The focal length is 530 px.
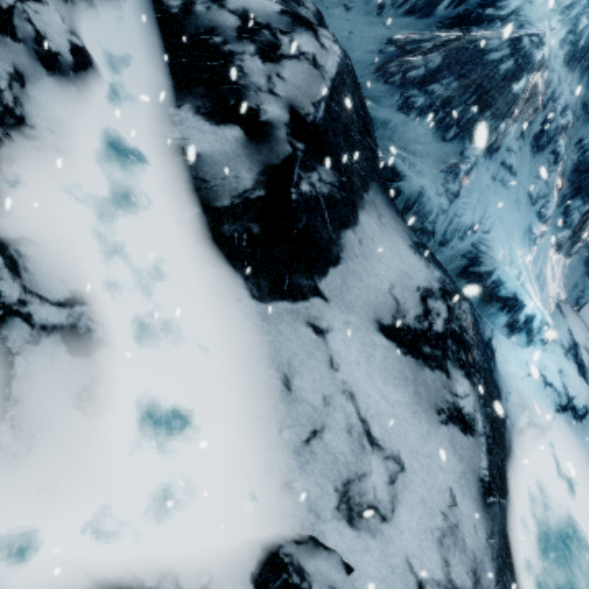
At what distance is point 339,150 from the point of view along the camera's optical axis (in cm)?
782

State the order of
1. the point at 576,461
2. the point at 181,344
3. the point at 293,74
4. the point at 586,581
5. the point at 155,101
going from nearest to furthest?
the point at 181,344 < the point at 155,101 < the point at 293,74 < the point at 586,581 < the point at 576,461

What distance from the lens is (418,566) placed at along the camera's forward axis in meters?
5.48

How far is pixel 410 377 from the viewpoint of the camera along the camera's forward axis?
6.93 meters

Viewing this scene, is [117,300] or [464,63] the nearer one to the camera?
[117,300]

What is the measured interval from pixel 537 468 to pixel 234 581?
6.76 metres

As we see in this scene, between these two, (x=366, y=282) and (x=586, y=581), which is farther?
(x=586, y=581)

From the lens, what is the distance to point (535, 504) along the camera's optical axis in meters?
8.57

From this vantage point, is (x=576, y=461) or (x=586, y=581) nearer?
(x=586, y=581)

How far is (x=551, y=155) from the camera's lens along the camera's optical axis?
39.8ft

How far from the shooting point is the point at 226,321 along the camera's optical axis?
5.85 metres

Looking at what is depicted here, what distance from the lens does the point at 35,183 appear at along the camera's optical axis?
5.14 m

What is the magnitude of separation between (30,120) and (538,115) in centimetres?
1082

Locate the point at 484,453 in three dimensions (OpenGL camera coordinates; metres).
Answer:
(2.69, -2.24, -7.30)

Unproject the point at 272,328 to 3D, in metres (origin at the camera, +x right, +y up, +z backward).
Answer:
(-0.24, -0.39, -6.07)

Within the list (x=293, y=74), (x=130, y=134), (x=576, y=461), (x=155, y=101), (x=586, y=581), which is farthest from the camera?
(x=576, y=461)

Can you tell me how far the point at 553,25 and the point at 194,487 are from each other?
1252cm

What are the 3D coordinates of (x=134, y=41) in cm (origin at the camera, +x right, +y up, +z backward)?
(-215, 341, -724)

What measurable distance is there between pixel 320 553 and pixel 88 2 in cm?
701

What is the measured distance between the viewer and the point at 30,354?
13.8ft

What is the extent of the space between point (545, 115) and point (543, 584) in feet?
31.6

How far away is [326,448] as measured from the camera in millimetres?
5609

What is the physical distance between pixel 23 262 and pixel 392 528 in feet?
14.5
